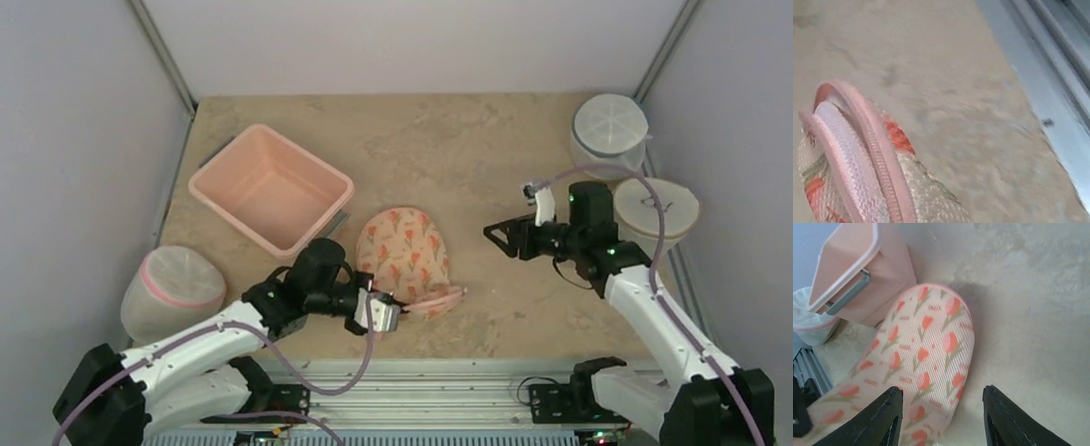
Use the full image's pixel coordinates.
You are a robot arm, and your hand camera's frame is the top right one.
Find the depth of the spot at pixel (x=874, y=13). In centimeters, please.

40.4cm

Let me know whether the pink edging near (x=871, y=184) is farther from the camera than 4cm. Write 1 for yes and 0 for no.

1

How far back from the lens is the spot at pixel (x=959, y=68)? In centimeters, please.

31.6cm

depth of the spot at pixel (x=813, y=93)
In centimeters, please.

37.2cm

